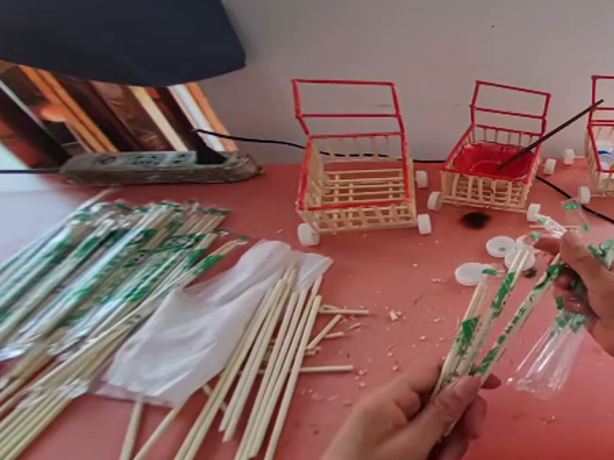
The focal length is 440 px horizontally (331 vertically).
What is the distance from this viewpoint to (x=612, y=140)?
1.629ft

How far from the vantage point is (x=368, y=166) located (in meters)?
0.591

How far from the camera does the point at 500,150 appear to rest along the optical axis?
1.718ft

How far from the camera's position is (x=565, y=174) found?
0.549 meters

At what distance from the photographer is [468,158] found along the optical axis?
544 mm

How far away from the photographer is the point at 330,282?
1.650ft

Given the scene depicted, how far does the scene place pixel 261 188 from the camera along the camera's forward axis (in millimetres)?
681

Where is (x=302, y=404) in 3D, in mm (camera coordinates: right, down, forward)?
(-2, 171, 394)

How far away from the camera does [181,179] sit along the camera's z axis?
701 mm

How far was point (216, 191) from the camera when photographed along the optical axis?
0.684 meters
